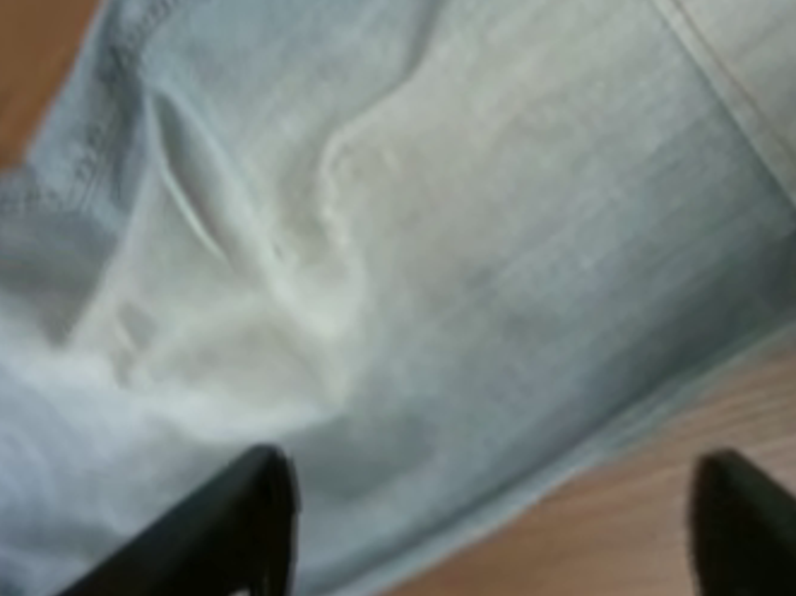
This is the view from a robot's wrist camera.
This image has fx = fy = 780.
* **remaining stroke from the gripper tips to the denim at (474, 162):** 6.4 inches
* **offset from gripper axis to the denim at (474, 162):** 0.2 inches to the left, 0.8 inches down
